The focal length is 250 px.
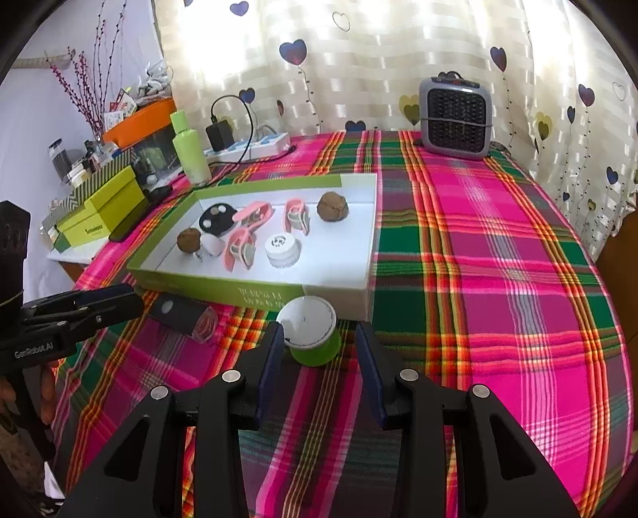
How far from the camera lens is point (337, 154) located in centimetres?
38.1

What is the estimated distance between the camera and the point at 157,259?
0.246m

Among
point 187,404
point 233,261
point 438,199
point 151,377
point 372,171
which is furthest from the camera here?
point 372,171

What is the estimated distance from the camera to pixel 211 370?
0.499 ft

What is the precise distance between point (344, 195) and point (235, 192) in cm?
13.8

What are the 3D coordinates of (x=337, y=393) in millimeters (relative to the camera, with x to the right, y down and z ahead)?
(12, 74, 130)

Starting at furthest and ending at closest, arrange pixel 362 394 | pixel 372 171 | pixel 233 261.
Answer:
pixel 372 171, pixel 233 261, pixel 362 394

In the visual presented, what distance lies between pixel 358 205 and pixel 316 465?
0.234 meters

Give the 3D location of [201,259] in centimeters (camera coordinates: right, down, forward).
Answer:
(-12.2, -0.9, 24.0)

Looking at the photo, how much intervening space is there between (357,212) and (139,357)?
0.834 ft

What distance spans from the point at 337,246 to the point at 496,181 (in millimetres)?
256

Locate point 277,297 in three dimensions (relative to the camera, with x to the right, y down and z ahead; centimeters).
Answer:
(-2.6, 2.0, 16.0)

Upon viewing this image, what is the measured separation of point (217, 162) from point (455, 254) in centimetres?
46.4

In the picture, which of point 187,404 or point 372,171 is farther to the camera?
point 372,171

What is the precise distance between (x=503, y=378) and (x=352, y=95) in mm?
556

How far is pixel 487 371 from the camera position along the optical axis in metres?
0.114

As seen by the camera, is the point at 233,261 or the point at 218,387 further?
the point at 233,261

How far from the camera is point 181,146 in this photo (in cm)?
34.9

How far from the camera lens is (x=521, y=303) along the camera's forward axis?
0.452ft

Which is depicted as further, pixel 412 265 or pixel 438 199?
pixel 438 199

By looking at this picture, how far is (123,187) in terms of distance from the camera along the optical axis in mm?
404

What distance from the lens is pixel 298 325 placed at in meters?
0.132

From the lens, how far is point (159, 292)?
0.218m
